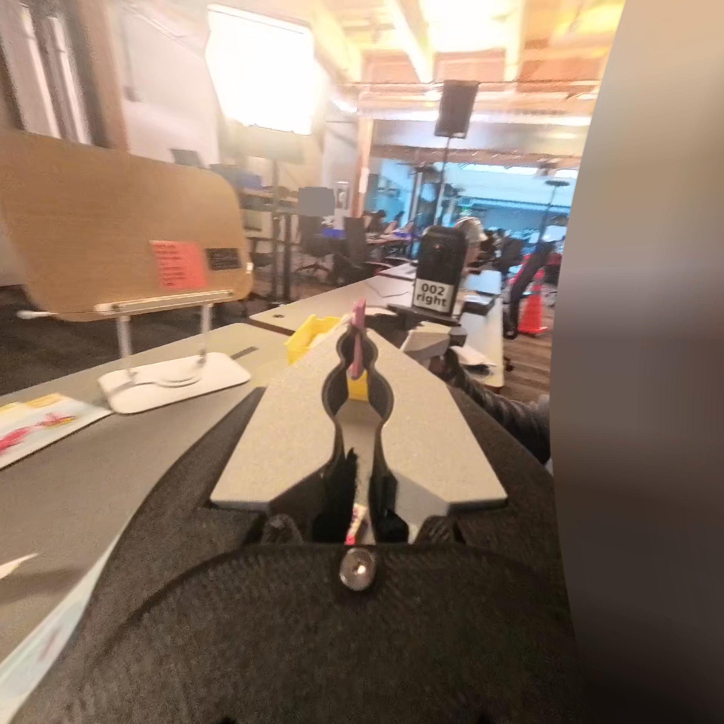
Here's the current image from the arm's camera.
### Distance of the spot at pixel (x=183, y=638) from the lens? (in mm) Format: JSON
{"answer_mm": 43}

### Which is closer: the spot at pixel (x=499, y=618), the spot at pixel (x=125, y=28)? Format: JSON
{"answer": "spot at pixel (x=499, y=618)"}

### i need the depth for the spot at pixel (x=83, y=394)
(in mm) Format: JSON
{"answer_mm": 513}

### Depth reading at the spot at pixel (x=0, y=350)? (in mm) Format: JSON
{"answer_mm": 1892}

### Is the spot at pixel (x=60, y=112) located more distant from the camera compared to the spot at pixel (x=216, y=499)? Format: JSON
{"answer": true}

